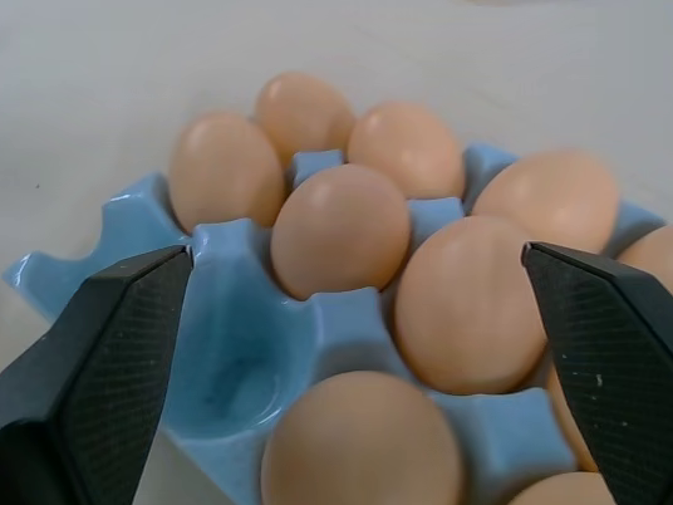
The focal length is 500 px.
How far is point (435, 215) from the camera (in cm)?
17.3
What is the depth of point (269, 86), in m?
0.218
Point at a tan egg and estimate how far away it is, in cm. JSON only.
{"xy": [560, 194], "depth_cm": 16.6}
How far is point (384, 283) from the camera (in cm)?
15.6
